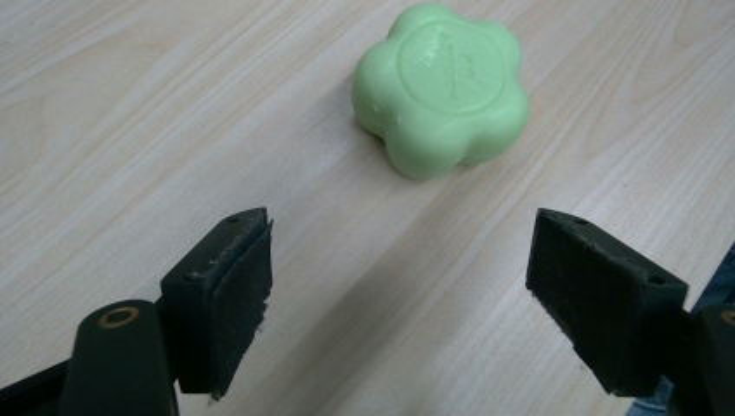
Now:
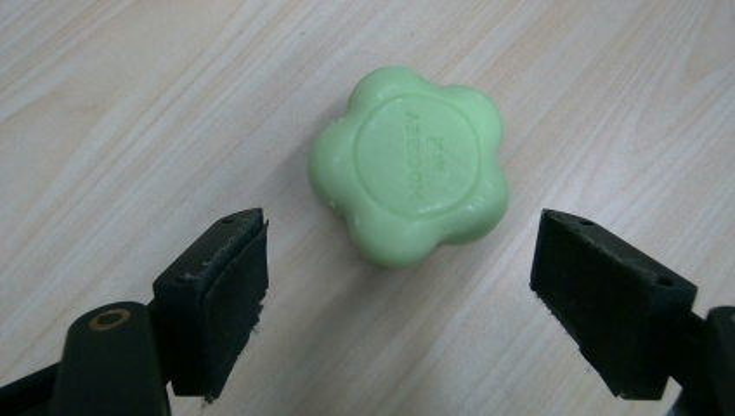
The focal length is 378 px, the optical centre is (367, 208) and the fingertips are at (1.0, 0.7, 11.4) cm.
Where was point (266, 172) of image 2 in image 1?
[309, 104]
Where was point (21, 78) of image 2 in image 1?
[97, 20]
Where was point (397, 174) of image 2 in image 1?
[435, 80]
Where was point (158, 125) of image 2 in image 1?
[214, 62]
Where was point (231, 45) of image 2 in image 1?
[281, 2]
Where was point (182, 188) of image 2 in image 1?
[233, 113]
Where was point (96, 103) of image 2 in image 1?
[161, 41]
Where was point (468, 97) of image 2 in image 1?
[493, 27]
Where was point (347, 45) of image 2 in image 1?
[382, 6]
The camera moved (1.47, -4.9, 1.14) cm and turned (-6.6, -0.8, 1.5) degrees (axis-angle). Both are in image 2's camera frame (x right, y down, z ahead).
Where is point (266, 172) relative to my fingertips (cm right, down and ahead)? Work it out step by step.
Match in image 1: (309, 104)
Lens distortion: small
Corrected for the turn = (309, 104) rotated by (6.6, 0.8, -1.5) degrees = (309, 57)
Shift in y = 57 - 172 = -115 px
Pixels from centre = 57 - 208 = -151 px
Depth = (focal length · move down - pixels from centre · move ahead) / shift = (378 · (-4.9) - (-151) · 1.14) / (-115) = (-1852.2 - (-172.14)) / (-115) = -1680.06 / (-115) = 14.6 cm
Right of the camera = (x - centre x) · depth / focal length = (266 - 367) · 14.6 / 378 = -3.9 cm
Down from the camera = (y - centre y) · depth / focal length = (172 - 208) · 14.6 / 378 = -1.4 cm
From the fingertips = (right, down, depth) - fingertips = (-3.9, -1.4, 14.6) - (1.0, 0.7, 11.4) = (-4.9, -2.1, 3.2) cm
Between the fingers? no
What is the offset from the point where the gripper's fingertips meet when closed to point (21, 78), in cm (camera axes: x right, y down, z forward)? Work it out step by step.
Match in image 1: (97, 20)
Lens distortion: small
Corrected for the turn = (97, 20) rotated by (6.6, 0.8, -1.5) degrees = (82, -28)
Shift in y = -28 - 78 = -106 px
Pixels from centre = -28 - 208 = -236 px
Depth = (focal length · move down - pixels from centre · move ahead) / shift = (378 · (-4.9) - (-236) · 1.14) / (-106) = (-1852.2 - (-269.04)) / (-106) = -1583.16 / (-106) = 14.9 cm
Right of the camera ≈ -13.8 cm
Down from the camera ≈ -5.2 cm
From the fingertips = (right, down, depth) - fingertips = (-13.8, -5.2, 14.9) - (1.0, 0.7, 11.4) = (-14.8, -5.9, 3.5) cm
Between the fingers? no
